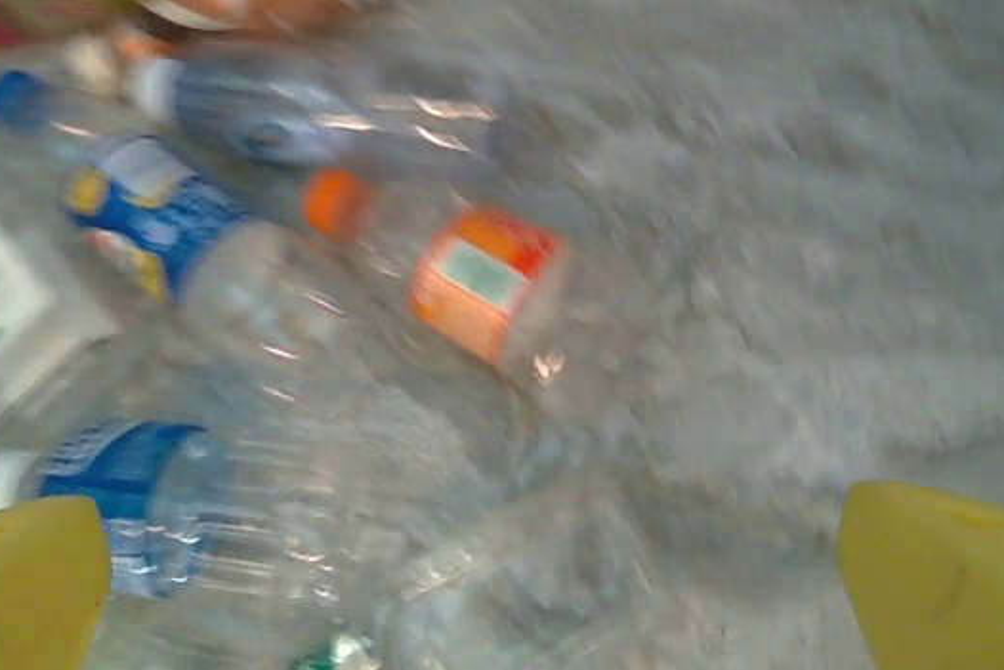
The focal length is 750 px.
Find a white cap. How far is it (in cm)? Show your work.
Pixel: (149, 84)
Edges: (146, 114), (160, 58)
Span in pixels = √((160 - 146)² + (114 - 58)²) = 58 px
Physical span ≈ 2.8 cm
Depth = focal length · physical span / span in pixels = 750 · 2.8 / 58 = 36.2 cm
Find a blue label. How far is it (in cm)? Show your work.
Pixel: (146, 209)
Edges: (111, 256), (187, 166)
Span in pixels = √((187 - 111)² + (256 - 166)²) = 118 px
Physical span ≈ 5.0 cm
Depth = focal length · physical span / span in pixels = 750 · 5.0 / 118 = 31.8 cm
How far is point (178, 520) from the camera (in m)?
0.277
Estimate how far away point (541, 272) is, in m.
0.281
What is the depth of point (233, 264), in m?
0.308
